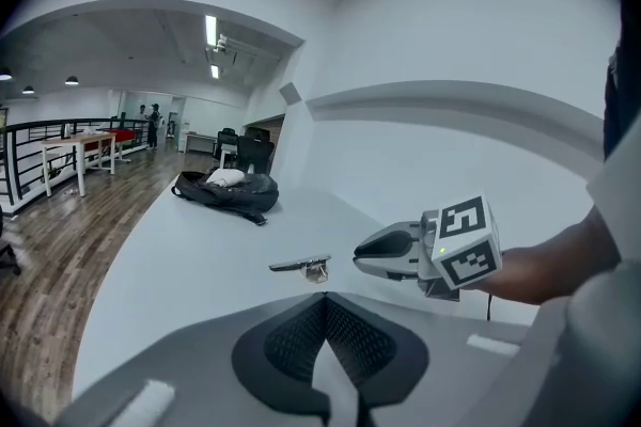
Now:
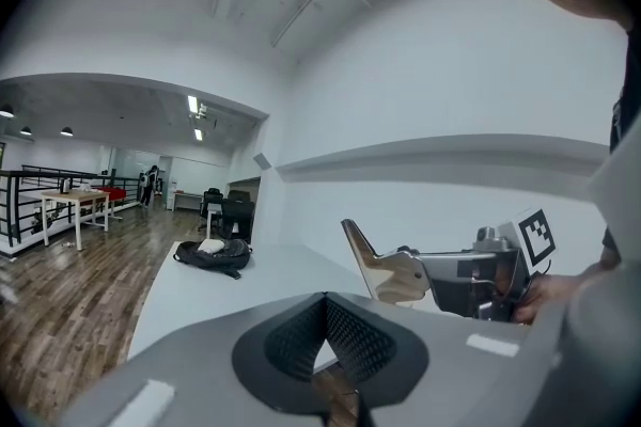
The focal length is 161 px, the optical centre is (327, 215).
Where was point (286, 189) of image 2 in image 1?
[316, 128]
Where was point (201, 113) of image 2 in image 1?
[220, 45]
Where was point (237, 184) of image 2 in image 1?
[255, 124]
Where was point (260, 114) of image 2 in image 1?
[293, 40]
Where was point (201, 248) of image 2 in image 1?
[211, 179]
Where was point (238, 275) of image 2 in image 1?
[262, 221]
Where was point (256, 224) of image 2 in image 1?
[276, 166]
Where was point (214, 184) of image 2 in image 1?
[229, 124]
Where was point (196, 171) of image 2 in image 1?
[210, 112]
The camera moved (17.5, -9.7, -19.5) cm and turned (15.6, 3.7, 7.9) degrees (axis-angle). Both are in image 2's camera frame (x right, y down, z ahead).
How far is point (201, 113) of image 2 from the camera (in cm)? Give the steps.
Same point in image 1: (220, 45)
Lens distortion: too large to triangulate
Depth by eye ≈ 274.1 cm
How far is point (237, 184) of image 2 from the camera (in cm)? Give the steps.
Same point in image 1: (255, 124)
Lens distortion: too large to triangulate
Depth by eye ≈ 422.3 cm
